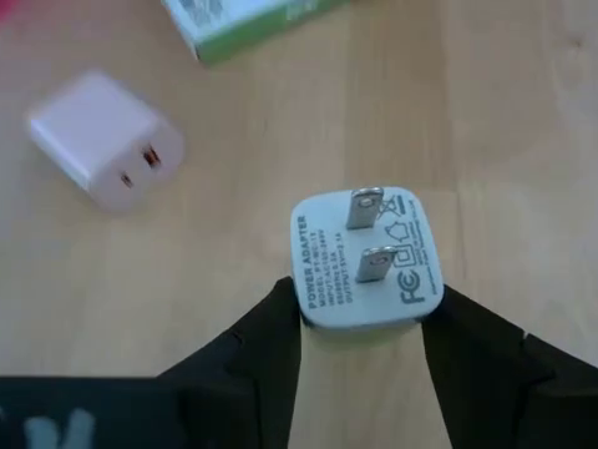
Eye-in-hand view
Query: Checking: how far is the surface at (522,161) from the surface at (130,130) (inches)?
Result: Approx. 6.2 inches.
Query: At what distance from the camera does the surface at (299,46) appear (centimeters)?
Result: Approx. 20.4 centimeters.
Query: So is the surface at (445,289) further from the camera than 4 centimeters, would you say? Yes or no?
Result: Yes.
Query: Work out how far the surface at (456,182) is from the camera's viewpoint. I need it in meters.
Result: Approx. 0.163 meters.
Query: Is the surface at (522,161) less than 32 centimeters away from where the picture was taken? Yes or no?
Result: Yes.
